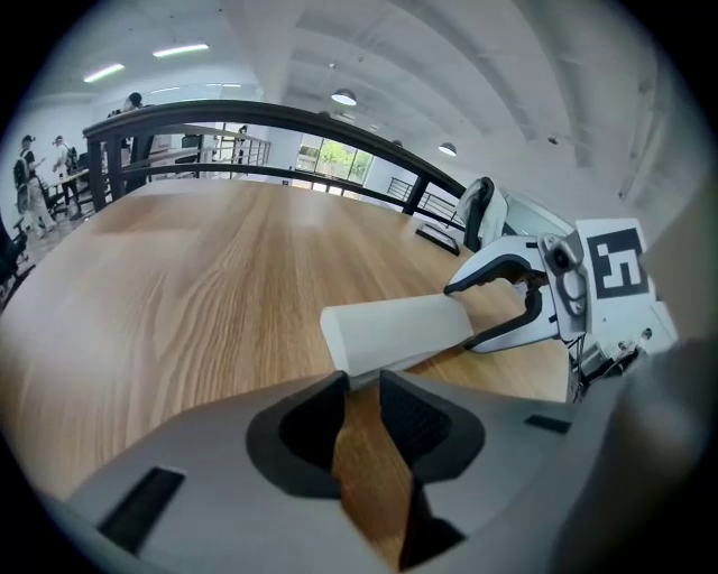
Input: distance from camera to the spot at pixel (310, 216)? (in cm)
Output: I'd say 31.9 centimeters.
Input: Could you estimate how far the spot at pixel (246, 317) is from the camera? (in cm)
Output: 12.0 centimeters, roughly.
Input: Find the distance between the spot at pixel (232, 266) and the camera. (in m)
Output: It's 0.155 meters away.
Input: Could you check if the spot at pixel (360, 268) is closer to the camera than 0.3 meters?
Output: yes
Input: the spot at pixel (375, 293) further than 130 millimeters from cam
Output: yes
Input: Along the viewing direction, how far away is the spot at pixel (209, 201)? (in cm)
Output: Maybe 25.5 centimeters.
